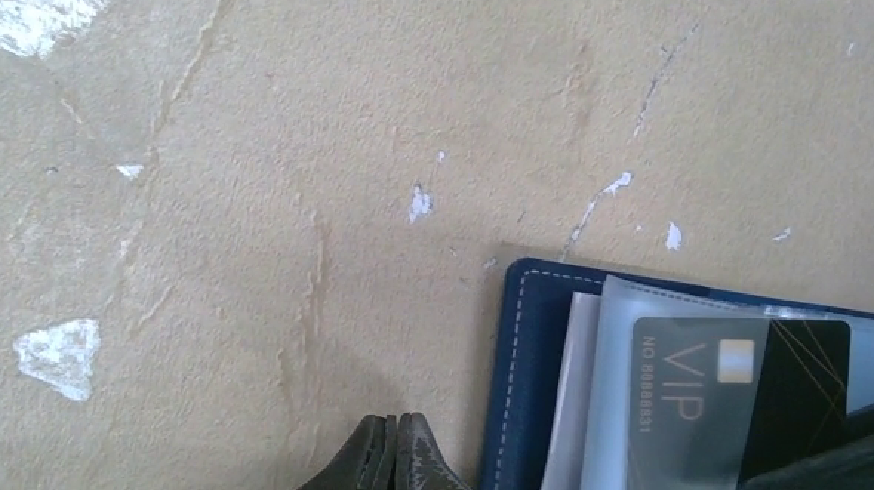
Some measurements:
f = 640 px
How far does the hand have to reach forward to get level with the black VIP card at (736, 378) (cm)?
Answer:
1.6 centimetres.
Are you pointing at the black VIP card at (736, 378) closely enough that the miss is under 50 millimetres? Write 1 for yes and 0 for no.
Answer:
0
